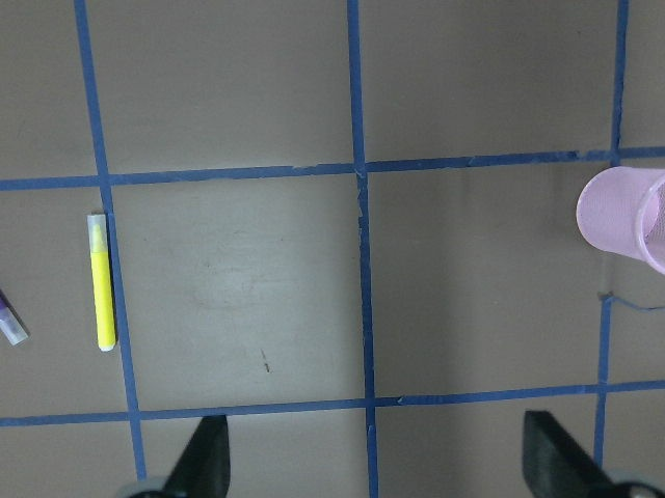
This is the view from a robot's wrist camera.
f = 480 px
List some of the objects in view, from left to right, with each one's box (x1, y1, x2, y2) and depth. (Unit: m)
- purple marker: [0, 296, 28, 345]; 0.469 m
- yellow marker: [87, 215, 116, 352]; 0.451 m
- pink cup: [577, 166, 665, 274]; 0.395 m

